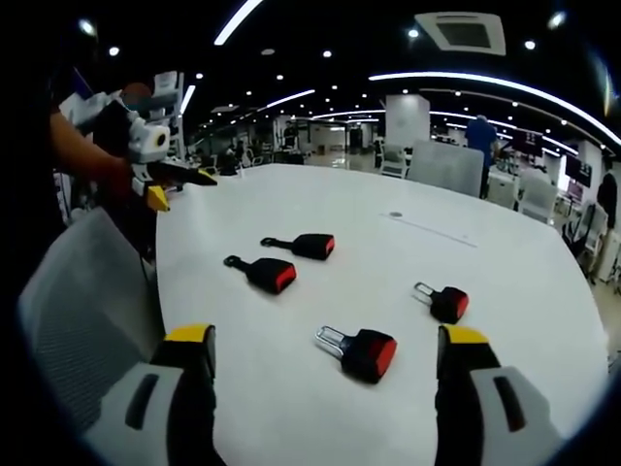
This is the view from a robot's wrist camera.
The distance from the camera to point (483, 215) exceeds that to point (156, 181) by 0.292 m.
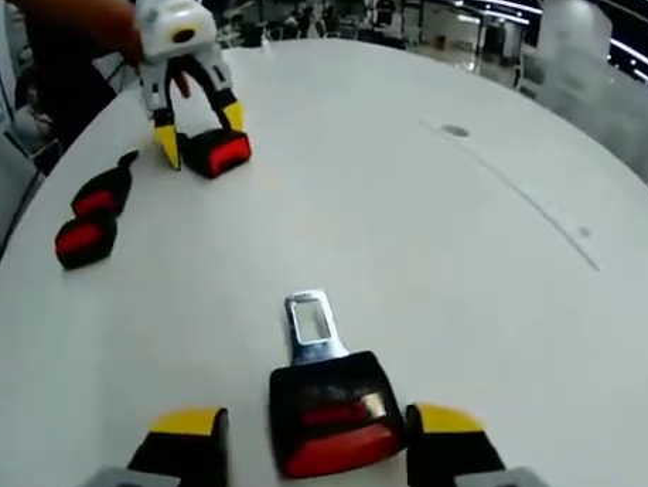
The distance from the camera to point (371, 194) exceeds that to point (408, 258) by 0.050 m.
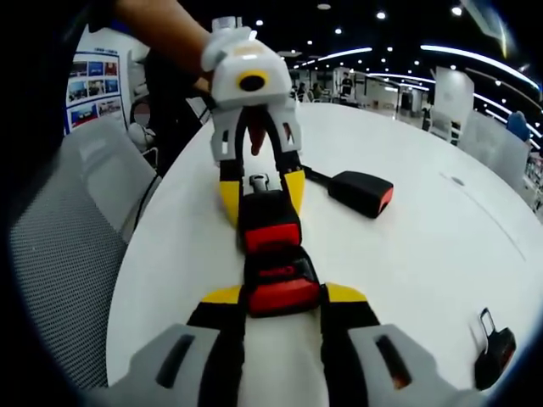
The distance from the camera to point (337, 169) exceeds that to point (180, 276) by 0.145 m.
